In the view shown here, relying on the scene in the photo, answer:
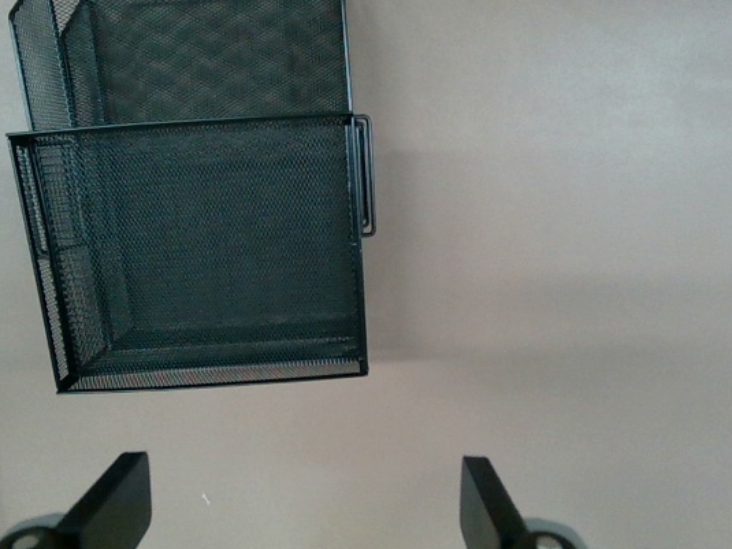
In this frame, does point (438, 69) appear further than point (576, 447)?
No

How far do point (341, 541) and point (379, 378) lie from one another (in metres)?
0.208

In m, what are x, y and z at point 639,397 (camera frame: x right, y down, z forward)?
(0.302, 0.136, 0.593)

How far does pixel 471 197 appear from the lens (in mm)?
541

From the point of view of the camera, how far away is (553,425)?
595 millimetres

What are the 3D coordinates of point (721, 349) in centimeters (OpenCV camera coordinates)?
(38.6, 8.2, 58.6)

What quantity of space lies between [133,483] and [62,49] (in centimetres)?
43.8

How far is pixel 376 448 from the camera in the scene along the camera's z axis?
1.942 ft

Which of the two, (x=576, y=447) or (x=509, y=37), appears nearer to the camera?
(x=509, y=37)

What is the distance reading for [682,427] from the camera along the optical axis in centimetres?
60.2

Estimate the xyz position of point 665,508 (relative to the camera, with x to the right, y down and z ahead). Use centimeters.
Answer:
(34.7, 27.2, 62.2)

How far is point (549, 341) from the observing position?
22.65 inches

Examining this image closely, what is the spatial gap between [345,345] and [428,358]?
0.146 m

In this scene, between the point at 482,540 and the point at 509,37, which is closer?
the point at 482,540

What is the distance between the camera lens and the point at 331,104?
20.27 inches

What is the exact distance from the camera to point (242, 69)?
504mm

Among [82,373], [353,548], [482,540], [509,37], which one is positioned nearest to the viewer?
[482,540]

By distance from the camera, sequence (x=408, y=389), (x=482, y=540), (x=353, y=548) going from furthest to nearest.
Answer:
1. (x=353, y=548)
2. (x=408, y=389)
3. (x=482, y=540)

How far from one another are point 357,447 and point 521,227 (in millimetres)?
297

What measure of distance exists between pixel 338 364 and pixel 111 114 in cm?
33.3

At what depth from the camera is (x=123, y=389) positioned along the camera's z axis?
0.402 meters

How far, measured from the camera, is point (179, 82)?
0.503m

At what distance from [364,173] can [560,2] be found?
28.0 cm
